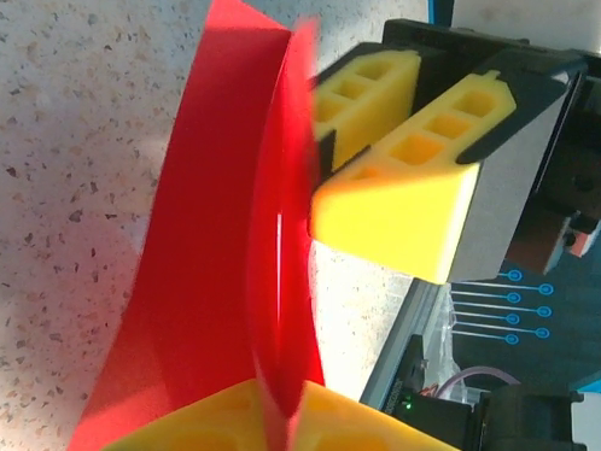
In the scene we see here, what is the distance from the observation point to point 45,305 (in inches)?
4.59

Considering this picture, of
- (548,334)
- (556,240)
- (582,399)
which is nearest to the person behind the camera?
(556,240)

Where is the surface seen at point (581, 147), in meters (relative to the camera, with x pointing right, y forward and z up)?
(0.084, 0.145, 0.023)

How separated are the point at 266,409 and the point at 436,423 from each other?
14.89 inches

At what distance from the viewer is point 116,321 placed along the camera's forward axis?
0.14m

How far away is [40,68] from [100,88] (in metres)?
0.02

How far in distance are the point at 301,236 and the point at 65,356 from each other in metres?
0.07

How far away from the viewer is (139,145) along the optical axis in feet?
0.47

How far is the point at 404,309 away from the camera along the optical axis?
46.8cm

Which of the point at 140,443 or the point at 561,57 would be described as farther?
the point at 561,57

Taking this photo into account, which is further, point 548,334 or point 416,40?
point 548,334

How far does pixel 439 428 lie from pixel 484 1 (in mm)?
346

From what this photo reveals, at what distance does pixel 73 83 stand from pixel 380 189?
0.279 ft

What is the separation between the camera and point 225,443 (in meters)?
0.07

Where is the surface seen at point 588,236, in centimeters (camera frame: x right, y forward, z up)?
(9.3, 15.7, -0.4)

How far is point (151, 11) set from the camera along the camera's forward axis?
0.480ft

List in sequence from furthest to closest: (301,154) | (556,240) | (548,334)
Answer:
(548,334), (556,240), (301,154)

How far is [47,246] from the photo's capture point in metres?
0.12

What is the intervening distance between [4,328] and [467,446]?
375mm

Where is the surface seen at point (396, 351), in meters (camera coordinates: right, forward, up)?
(0.089, 0.444, -0.118)

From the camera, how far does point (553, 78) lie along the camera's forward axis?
0.13 meters

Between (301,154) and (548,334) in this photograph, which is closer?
(301,154)

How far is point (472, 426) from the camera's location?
1.293 ft
